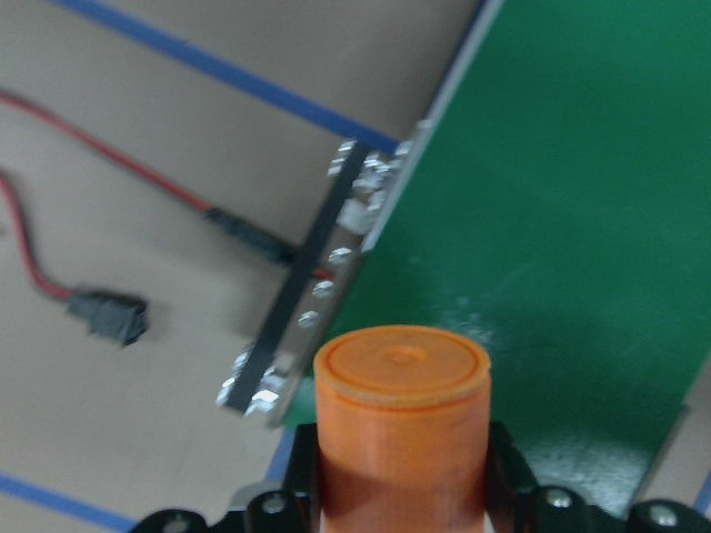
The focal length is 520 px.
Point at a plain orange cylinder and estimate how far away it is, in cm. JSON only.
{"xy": [403, 391], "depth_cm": 11.8}
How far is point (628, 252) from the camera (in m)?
0.214
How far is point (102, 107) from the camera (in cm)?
26.3
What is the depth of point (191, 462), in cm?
28.4
